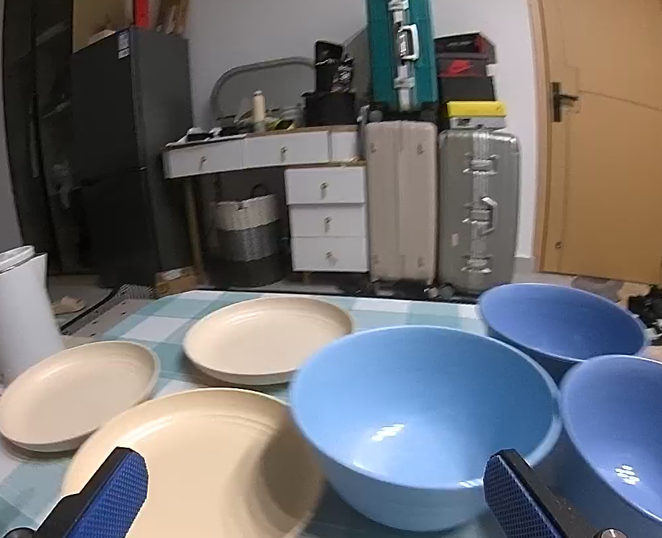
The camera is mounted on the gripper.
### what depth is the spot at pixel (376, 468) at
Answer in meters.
0.296 meters

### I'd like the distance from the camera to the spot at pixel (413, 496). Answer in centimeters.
17.9 centimeters

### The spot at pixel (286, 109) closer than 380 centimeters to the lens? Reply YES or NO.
YES

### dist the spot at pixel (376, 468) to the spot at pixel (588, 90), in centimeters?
267.0 centimeters

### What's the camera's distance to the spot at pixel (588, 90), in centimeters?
201.5 centimeters

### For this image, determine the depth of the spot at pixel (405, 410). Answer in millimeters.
333 millimeters

